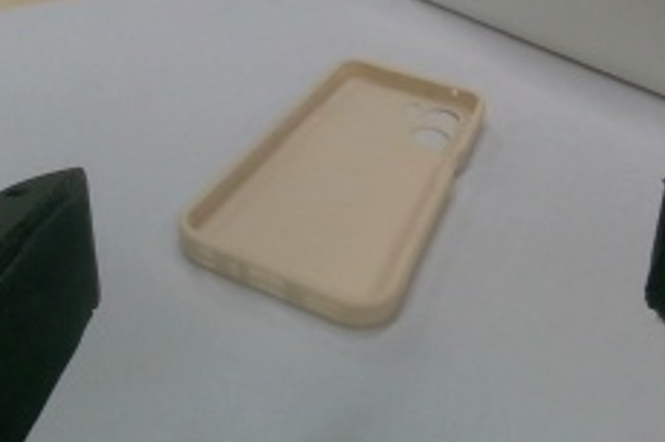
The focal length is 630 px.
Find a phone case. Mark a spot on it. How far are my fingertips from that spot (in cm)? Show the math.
Where the fingertips would meet: at (360, 198), depth ≈ 11.4 cm
Phone case: at (313, 221), depth ≈ 24.1 cm
Forward = object depth - fingertip depth = 24.1 - 11.4 = 12.7 cm
Right of the fingertips ≈ -0.7 cm
Down from the fingertips ≈ 1.7 cm
Straight-line distance = sqrt(forward^2 + right^2 + down^2) = sqrt(12.7^2 + (-0.7)^2 + 1.7^2) = 12.8 cm
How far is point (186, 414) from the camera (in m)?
0.169
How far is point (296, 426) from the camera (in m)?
0.170
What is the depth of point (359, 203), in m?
0.252
